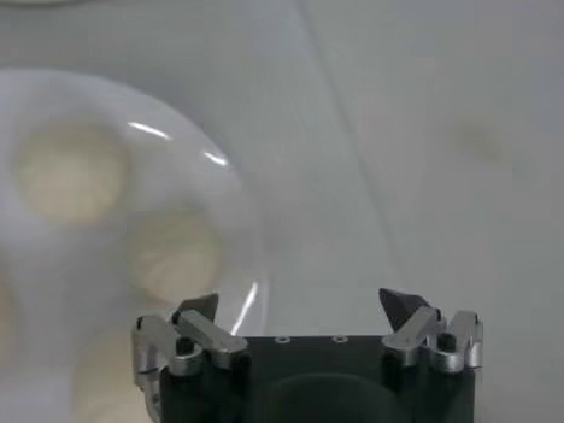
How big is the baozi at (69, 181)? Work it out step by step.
True size ≈ 8.2 cm
Opposite edges: (61, 222), (82, 123)
Size in pixels = √((82 − 61)² + (222 − 123)²) = 101 px
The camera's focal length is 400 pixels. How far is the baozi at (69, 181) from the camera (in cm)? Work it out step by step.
Distance = focal length × true size / size in pixels = 400 × 8.2 / 101 = 32.5 cm
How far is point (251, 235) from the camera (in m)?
0.379
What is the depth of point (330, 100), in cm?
49.5
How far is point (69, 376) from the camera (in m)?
0.282
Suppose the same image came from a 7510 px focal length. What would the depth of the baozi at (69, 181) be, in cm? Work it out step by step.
Distance = focal length × true size / size in pixels = 7510 × 8.2 / 101 = 609.7 cm
